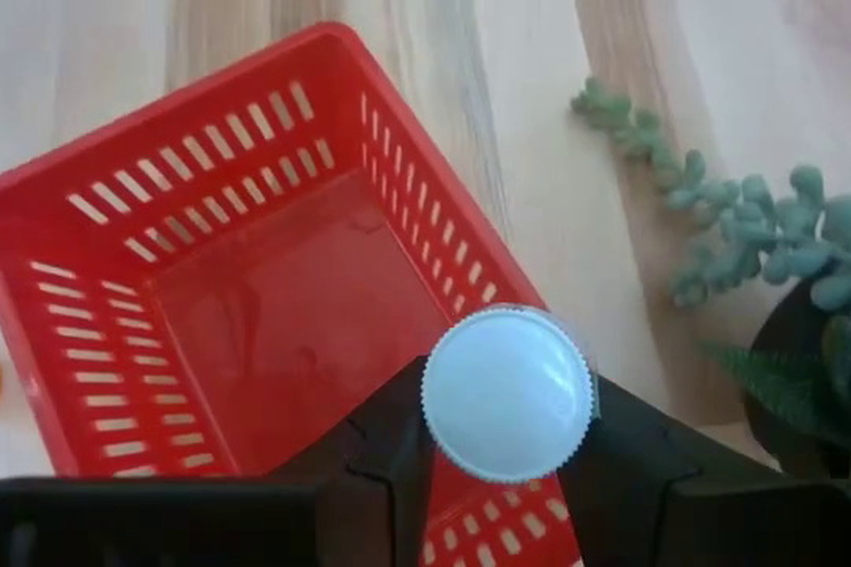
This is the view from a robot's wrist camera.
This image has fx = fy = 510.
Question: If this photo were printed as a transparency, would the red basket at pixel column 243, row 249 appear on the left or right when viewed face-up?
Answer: left

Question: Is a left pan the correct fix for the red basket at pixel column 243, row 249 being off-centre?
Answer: yes

